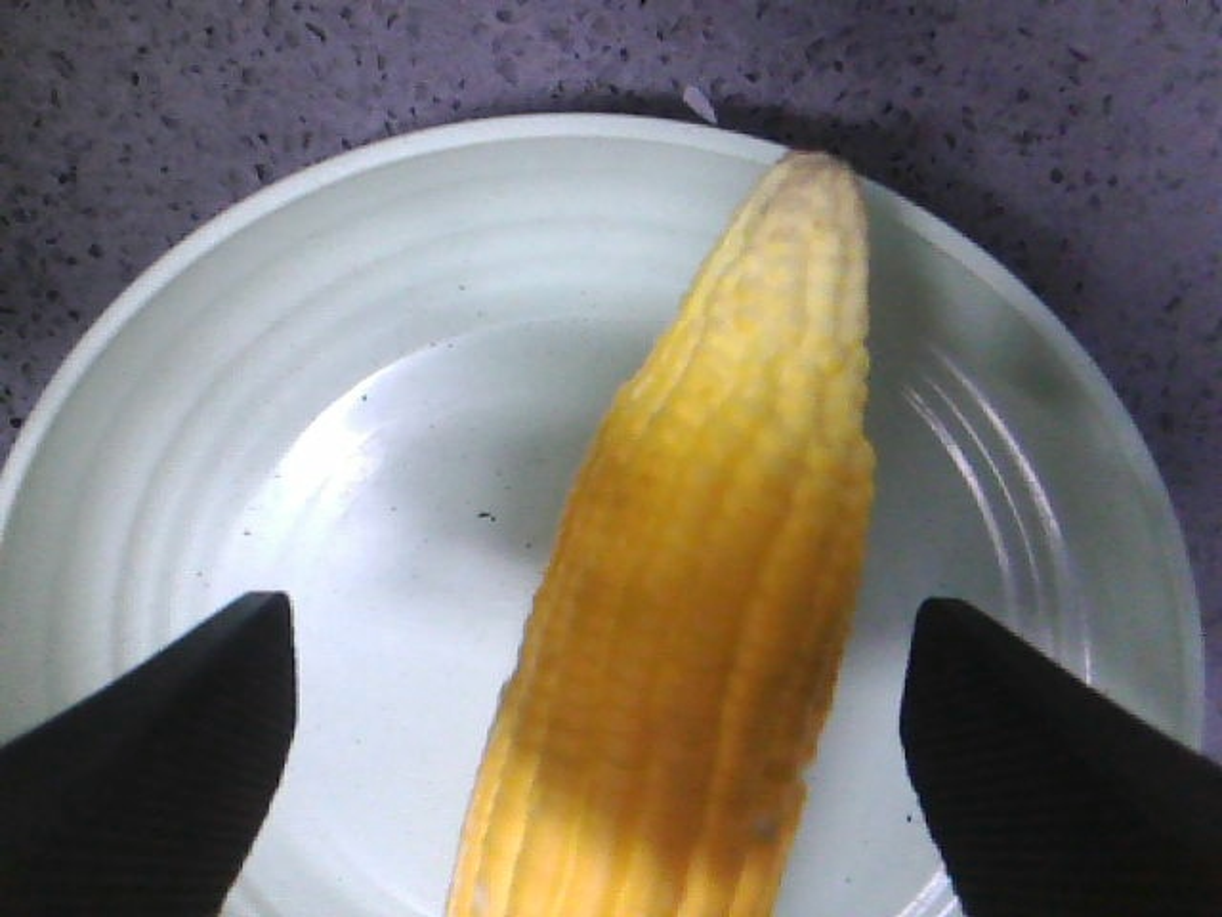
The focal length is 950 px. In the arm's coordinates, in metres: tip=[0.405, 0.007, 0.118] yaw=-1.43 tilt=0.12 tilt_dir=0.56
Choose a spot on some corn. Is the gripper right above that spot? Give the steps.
Corn: pixel (669, 692)
Spot straight below the gripper: (612, 665)
Gap right in the picture ≈ 0.007 m
Gap up in the picture ≈ 0.000 m
Picture right, in the arm's axes = (cos(yaw), sin(yaw)) = (cos(-1.43), sin(-1.43)) = (0.140, -0.990)
Picture up, in the arm's axes = (-sin(yaw), cos(yaw)) = (0.990, 0.140)
Move = gap right × picture right + gap up × picture up = 0.007 × (0.140, -0.990) + 0.000 × (0.990, 0.140) = (0.001, -0.007) m
New position = tip + move = (0.405, 0.007) + (0.001, -0.007) = (0.406, 0.000) m
Length of the move = √(0.001² + (-0.007)²) = 0.007 m
Lined up (within 0.02 m)? 0.007 < 0.02, so yes
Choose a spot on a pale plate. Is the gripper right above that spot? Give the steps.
Pale plate: pixel (337, 405)
Spot straight below the gripper: (612, 665)
Gap right in the picture ≈ -0.051 m
Gap up in the picture ≈ 0.019 m
Picture right, in the arm's axes = (cos(yaw), sin(yaw)) = (cos(-1.43), sin(-1.43)) = (0.140, -0.990)
Picture up, in the arm's axes = (-sin(yaw), cos(yaw)) = (0.990, 0.140)
Move = gap right × picture right + gap up × picture up = -0.051 × (0.140, -0.990) + 0.019 × (0.990, 0.140) = (0.012, 0.053) m
New position = tip + move = (0.405, 0.007) + (0.012, 0.053) = (0.417, 0.060) m
Length of the move = √(0.012² + 0.053²) = 0.054 m
Lined up (within 0.02 m)? 0.054 ≥ 0.02, so no
